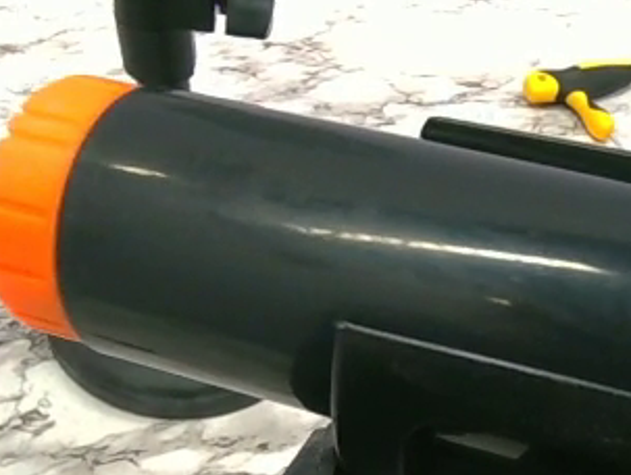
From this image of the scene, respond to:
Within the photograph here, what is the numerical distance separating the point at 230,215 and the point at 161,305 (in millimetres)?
13

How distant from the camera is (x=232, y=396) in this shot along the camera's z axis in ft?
1.029

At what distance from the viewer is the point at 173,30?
0.252m

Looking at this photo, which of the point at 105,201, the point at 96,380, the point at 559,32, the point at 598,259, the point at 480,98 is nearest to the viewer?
the point at 598,259

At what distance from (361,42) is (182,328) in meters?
0.420

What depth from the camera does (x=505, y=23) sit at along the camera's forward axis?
518 millimetres

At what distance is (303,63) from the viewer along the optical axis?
0.475 metres

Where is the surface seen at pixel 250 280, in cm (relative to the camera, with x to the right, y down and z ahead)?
(-0.7, 0.5, 8.8)

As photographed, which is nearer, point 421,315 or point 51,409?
point 421,315

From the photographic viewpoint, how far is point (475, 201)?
0.082m

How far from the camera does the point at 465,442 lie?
0.264ft

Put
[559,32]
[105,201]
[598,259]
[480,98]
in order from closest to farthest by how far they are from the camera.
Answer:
[598,259], [105,201], [480,98], [559,32]

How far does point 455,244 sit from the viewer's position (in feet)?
0.265

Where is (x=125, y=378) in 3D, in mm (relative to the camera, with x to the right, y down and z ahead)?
(-69, 53, 312)

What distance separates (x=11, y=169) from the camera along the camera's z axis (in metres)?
0.100

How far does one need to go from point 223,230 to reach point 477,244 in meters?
0.027

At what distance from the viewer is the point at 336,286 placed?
8.5 cm

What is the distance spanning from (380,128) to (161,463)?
0.216m

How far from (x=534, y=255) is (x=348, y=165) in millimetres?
23

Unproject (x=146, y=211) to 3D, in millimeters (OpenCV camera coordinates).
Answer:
(-18, -2, 94)

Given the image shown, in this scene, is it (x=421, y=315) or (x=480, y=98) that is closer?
(x=421, y=315)
